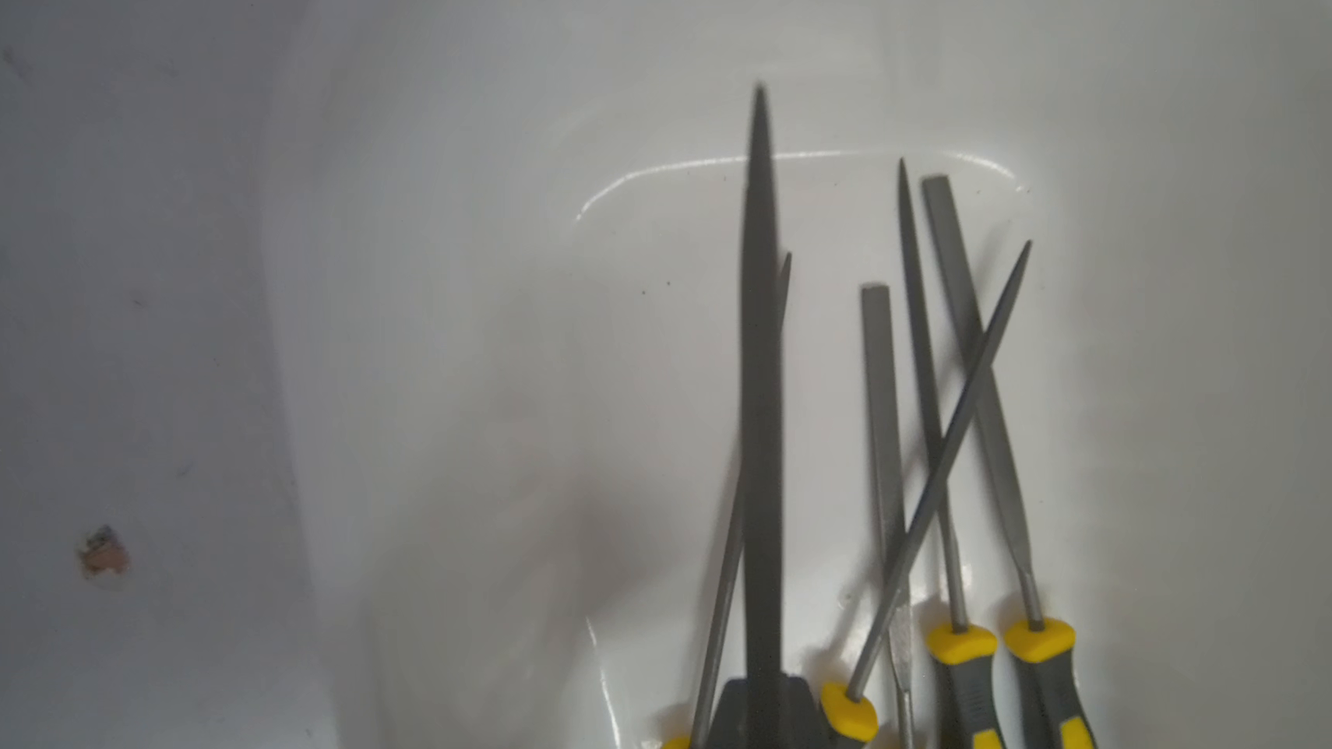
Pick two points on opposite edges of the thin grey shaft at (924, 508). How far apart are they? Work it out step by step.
Actual size ≈ 13.0 cm
Endpoints: (850, 699), (1030, 242)
Size in pixels = √((1030 − 850)² + (699 − 242)²) = 491 px
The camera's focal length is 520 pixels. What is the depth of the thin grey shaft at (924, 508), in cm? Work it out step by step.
Distance = focal length × actual size / size in pixels = 520 × 13.0 / 491 = 13.8 cm
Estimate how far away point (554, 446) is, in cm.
13.4
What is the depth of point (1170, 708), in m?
0.14
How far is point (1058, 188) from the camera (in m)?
0.14
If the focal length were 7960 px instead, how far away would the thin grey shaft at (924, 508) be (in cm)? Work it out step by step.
Distance = focal length × actual size / size in pixels = 7960 × 13.0 / 491 = 210.8 cm
